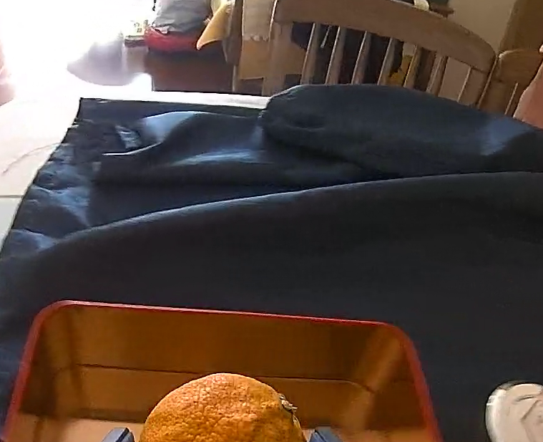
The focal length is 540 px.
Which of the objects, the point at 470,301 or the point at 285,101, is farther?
the point at 285,101

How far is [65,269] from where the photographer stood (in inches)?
12.27

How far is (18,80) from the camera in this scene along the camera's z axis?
219.3 centimetres

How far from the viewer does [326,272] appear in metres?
0.36

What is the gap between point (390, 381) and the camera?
0.865 ft

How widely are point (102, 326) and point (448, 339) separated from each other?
0.23m

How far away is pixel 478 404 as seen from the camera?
0.31 meters

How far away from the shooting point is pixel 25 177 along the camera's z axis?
40.3 cm

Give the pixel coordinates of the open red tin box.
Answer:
(227,321)

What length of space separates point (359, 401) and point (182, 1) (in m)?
2.33

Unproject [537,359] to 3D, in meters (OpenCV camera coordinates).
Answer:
(0.197, 0.093, 0.349)

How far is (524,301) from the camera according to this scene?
0.39 meters

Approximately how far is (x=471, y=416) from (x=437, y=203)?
6.48 inches

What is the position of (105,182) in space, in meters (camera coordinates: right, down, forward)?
(-0.127, -0.032, 0.403)

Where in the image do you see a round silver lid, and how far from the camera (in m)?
(537, 431), 0.271 m

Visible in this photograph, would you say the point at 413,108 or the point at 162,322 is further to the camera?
the point at 413,108

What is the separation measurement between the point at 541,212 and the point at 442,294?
148 mm

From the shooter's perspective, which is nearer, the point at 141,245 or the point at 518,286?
the point at 141,245

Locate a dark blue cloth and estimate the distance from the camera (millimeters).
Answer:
(370,233), 382 millimeters

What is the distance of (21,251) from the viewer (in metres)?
0.34
